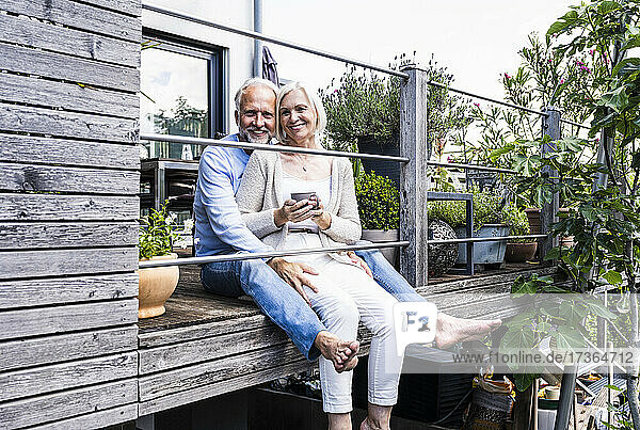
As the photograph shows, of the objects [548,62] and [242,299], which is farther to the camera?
[548,62]

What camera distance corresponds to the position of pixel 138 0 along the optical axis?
1.47 meters

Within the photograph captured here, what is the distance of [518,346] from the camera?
7.42ft

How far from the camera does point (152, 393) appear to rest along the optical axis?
1.51 metres

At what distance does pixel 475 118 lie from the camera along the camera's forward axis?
3.77m

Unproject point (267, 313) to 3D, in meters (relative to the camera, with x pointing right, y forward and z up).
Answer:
(-0.15, 1.80, -0.28)

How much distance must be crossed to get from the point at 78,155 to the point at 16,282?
0.96ft

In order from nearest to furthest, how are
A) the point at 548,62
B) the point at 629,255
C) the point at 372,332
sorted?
the point at 372,332 → the point at 629,255 → the point at 548,62

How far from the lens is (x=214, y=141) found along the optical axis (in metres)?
1.71

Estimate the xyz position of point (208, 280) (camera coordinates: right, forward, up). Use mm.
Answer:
(-374, 2117, -218)

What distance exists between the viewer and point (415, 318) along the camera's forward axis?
6.86ft

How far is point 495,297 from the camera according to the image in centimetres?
281

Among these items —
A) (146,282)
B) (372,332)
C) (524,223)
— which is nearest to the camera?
(146,282)

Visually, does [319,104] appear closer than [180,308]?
No

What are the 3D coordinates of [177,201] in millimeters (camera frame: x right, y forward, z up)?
(-868, 3848, 85)

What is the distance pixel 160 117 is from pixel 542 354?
134 inches

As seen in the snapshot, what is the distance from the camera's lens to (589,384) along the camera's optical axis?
11.9 feet

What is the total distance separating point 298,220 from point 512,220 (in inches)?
55.5

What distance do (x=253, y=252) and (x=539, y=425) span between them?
1759mm

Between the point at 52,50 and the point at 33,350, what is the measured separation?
620 mm

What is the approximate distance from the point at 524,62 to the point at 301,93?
91.6 inches

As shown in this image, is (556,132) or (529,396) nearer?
(529,396)

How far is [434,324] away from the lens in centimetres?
214
